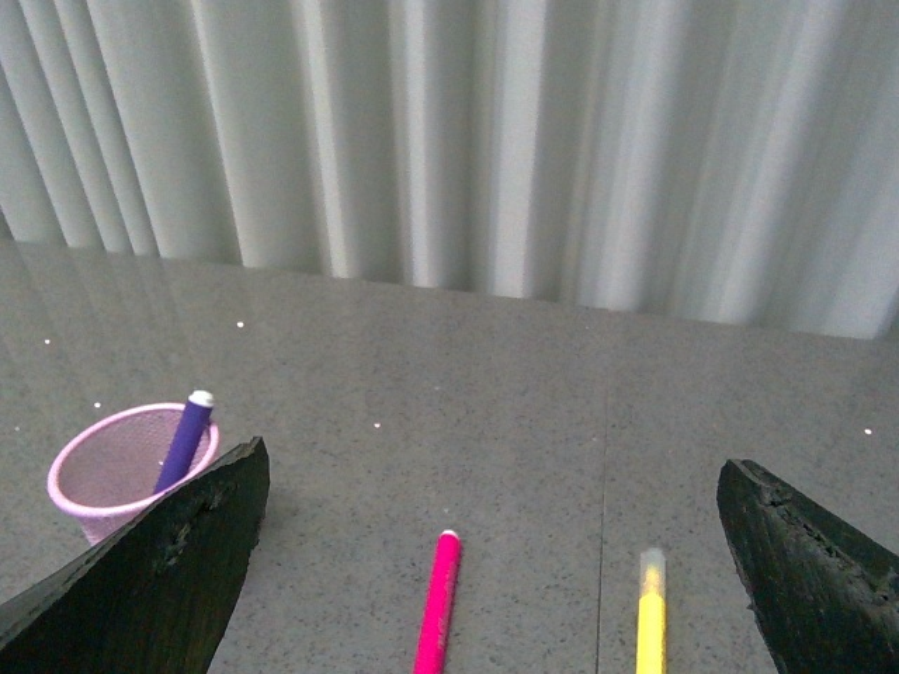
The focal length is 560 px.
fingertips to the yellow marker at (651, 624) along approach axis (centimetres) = 12
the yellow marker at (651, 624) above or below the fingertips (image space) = below
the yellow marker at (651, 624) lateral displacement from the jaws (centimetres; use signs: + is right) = 11
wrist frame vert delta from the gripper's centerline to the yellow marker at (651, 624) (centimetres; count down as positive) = 23
